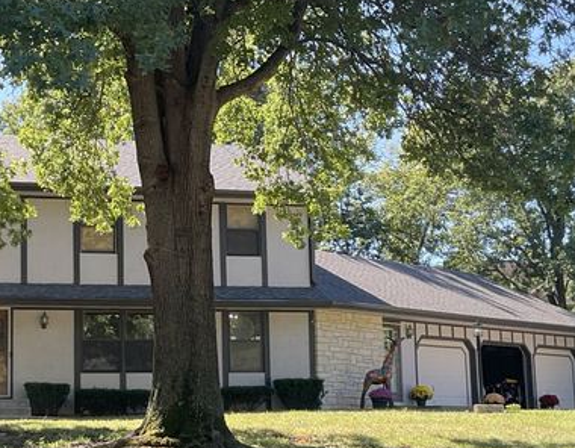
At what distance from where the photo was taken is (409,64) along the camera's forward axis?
11091mm

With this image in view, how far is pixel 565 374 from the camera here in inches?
1366

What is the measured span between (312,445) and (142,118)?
487 centimetres

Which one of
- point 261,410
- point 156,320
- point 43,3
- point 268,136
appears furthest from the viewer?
point 261,410

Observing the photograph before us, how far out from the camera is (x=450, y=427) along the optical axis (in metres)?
15.3

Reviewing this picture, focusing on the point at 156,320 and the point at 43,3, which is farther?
the point at 156,320

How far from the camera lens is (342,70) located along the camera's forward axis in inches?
534

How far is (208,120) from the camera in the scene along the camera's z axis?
40.0ft

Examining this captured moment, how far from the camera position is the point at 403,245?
4431 cm

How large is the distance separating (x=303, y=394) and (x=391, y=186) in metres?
19.4

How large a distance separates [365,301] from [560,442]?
11774mm

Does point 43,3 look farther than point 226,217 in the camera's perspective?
No

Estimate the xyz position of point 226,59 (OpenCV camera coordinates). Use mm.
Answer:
(-911, -2360, 14066)

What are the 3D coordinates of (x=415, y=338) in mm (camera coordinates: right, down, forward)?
(3800, 3459, 28945)

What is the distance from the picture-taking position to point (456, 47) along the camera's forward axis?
37.6ft

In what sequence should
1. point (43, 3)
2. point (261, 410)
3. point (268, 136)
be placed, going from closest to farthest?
point (43, 3)
point (268, 136)
point (261, 410)

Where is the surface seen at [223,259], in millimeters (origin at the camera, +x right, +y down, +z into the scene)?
(-1637, 906, 24054)

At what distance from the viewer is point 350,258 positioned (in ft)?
103

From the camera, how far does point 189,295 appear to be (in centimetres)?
1145

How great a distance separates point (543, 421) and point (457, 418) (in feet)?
4.79

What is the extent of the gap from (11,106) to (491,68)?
48.5 ft

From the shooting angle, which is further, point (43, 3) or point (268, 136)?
point (268, 136)

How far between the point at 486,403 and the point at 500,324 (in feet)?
10.4
